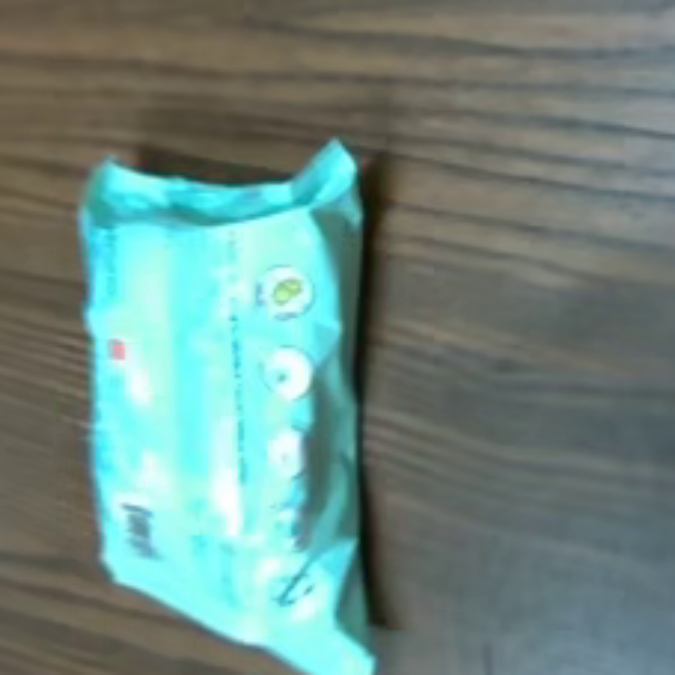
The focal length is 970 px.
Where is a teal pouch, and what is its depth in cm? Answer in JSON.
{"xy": [221, 263], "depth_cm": 21.1}
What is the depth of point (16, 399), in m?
0.31
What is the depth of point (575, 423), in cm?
20.3
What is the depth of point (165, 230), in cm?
21.6
